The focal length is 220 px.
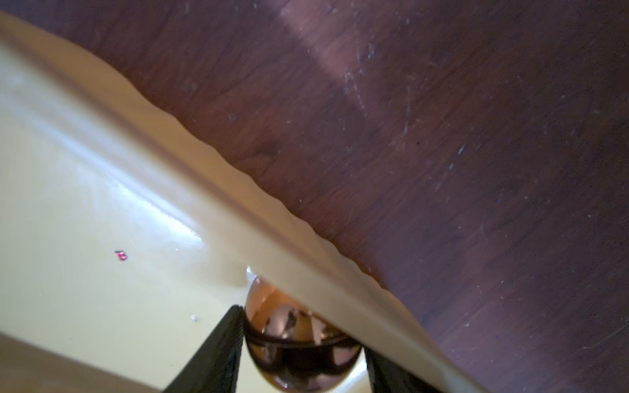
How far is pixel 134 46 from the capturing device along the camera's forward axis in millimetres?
73

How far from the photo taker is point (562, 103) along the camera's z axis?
0.357 ft

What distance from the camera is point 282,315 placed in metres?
0.076

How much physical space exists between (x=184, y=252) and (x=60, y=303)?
58mm

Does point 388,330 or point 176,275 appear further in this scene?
point 176,275

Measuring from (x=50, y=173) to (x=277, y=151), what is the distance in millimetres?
83

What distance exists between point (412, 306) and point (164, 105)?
164 mm

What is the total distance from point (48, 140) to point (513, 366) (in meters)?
0.320

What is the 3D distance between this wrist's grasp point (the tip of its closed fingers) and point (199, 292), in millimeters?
54

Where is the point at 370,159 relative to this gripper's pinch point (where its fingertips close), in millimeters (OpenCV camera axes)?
(30, -65, 6)

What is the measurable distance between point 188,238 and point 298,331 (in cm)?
6.0

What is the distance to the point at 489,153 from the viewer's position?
0.111m

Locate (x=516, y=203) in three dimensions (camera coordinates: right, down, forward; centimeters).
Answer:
(12.1, 0.6, 12.5)

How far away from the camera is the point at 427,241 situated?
12.3 cm

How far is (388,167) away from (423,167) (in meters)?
0.019

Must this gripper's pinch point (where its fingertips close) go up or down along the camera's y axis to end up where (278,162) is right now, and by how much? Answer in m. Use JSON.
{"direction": "up", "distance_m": 0.063}

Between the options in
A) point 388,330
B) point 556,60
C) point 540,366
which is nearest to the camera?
point 388,330

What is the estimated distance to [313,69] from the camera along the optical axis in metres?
0.085

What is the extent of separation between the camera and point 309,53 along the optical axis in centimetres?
8.3

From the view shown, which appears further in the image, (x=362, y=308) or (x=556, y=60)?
(x=556, y=60)

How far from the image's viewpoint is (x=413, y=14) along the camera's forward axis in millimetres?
85

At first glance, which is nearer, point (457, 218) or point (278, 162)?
point (278, 162)

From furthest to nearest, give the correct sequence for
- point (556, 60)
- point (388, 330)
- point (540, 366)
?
point (540, 366) → point (556, 60) → point (388, 330)

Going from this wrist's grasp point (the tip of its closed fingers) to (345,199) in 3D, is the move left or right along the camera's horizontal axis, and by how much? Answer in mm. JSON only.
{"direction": "right", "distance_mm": 19}

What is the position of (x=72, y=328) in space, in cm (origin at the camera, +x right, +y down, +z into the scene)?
(-10.8, 5.9, 10.3)

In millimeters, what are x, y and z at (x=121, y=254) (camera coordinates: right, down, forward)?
(-78, 25, 95)

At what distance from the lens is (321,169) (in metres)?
0.099
